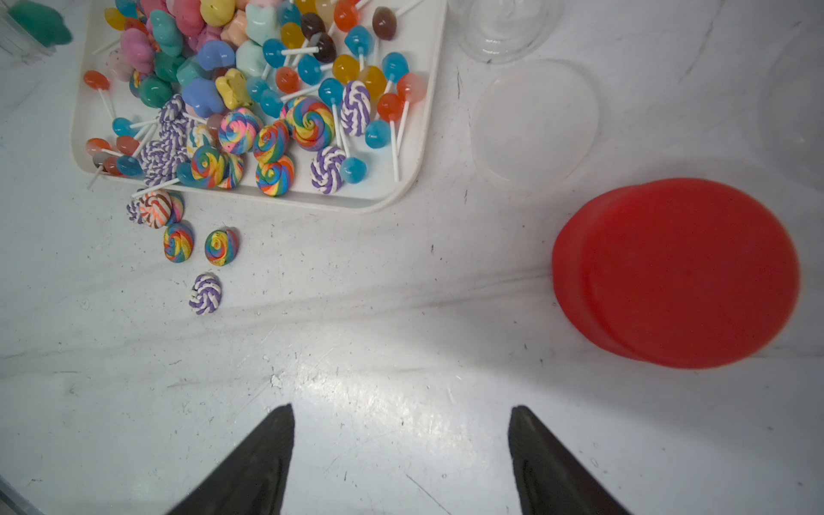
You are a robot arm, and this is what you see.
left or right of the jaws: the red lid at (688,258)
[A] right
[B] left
[A] right
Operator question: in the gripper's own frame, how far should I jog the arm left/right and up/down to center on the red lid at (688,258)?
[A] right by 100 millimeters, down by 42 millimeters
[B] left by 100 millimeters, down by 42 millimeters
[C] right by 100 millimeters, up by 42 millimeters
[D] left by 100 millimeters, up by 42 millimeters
[C] right by 100 millimeters, up by 42 millimeters
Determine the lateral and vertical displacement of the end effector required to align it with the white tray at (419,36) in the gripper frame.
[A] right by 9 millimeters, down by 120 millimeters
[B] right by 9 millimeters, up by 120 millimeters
[B] right by 9 millimeters, up by 120 millimeters
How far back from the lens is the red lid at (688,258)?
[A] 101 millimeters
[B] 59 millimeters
[A] 101 millimeters
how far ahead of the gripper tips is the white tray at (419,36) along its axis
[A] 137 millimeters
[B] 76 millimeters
[A] 137 millimeters
